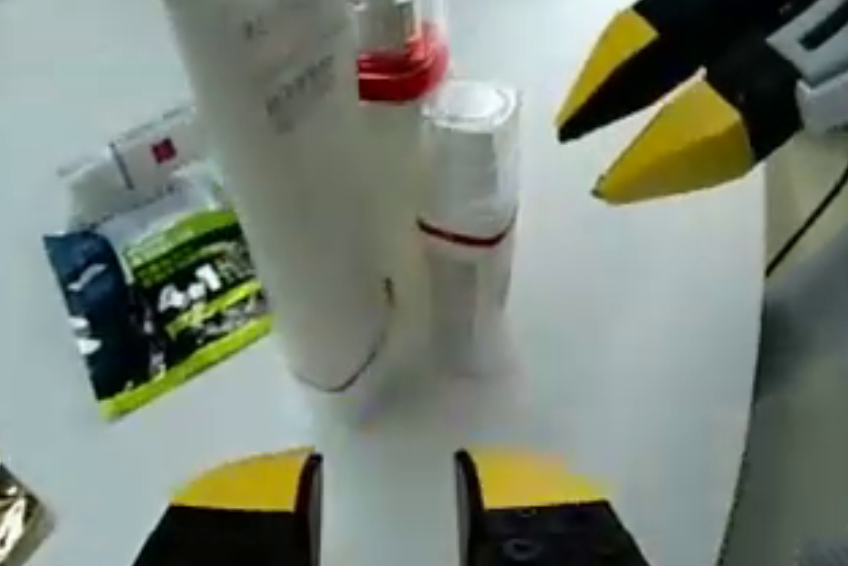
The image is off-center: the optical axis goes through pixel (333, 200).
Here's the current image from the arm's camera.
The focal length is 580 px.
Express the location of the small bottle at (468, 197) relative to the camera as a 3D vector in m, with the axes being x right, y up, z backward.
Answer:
(0.028, 0.003, -0.166)
